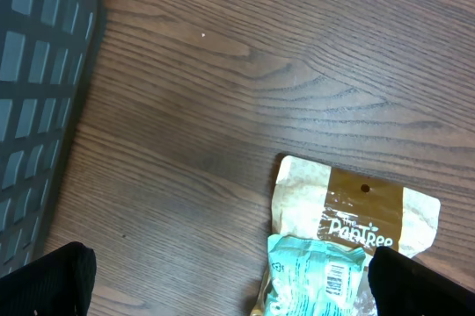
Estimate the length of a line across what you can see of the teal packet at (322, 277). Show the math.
Real size ≈ 7.3 cm
Opposite edges: (271, 275), (360, 279)
Size in the image = √((360 - 271)² + (279 - 275)²) = 89 px
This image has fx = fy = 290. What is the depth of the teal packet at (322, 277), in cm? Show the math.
Depth = focal length · real size / size in the image = 290 · 7.3 / 89 = 23.8 cm
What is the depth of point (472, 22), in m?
0.240
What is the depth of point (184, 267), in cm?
29.7
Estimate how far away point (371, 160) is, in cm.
26.5
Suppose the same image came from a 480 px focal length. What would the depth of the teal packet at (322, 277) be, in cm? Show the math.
Depth = focal length · real size / size in the image = 480 · 7.3 / 89 = 39.4 cm
